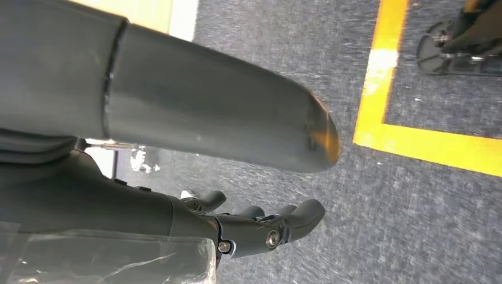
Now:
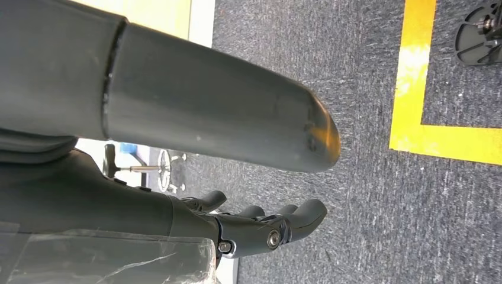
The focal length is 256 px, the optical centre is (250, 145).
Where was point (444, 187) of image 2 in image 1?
[395, 180]
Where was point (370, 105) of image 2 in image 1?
[340, 101]
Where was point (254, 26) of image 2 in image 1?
[237, 11]
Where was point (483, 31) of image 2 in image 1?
[438, 45]
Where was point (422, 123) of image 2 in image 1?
[382, 122]
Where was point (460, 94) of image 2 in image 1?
[416, 99]
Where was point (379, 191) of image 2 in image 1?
[341, 182]
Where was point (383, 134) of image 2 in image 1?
[348, 129]
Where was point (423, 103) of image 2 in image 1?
[385, 103]
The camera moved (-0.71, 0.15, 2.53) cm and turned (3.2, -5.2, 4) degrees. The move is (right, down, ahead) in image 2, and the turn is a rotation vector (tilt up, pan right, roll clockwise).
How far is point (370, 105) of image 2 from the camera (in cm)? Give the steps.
Same point in image 1: (340, 101)
Lens distortion: small
Corrected for the turn = (340, 101) rotated by (-3.2, 5.2, -4) degrees = (363, 107)
Disparity in x = 363 - 370 = -7 px, too small to triangulate
Depth by eye ≈ 59.6 cm
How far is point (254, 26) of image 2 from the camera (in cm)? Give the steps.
Same point in image 1: (237, 11)
Lens distortion: small
Corrected for the turn = (237, 11) rotated by (-3.2, 5.2, -4) degrees = (252, 29)
Disparity in y = 29 - 26 = 3 px, too small to triangulate
Depth by eye ≈ 100.5 cm
